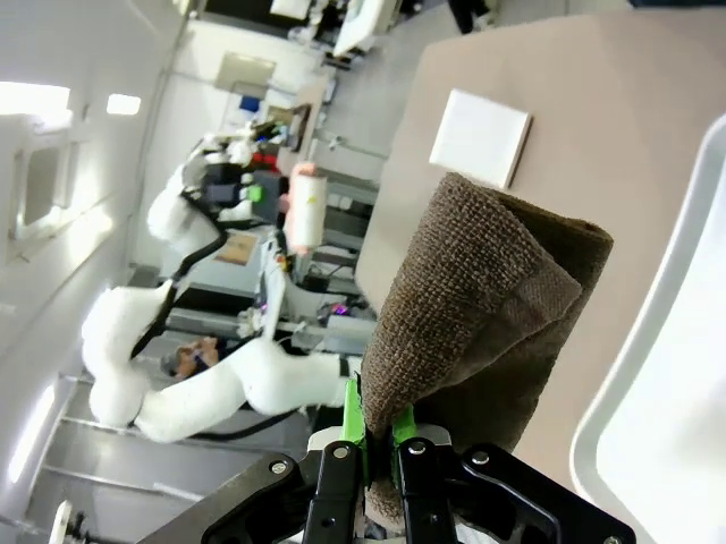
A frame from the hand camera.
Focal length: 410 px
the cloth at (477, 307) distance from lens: 0.1 metres
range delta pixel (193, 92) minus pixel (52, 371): 2.0 metres
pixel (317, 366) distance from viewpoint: 0.8 metres
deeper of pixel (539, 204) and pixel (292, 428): Pixel (292, 428)
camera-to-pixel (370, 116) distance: 3.7 metres
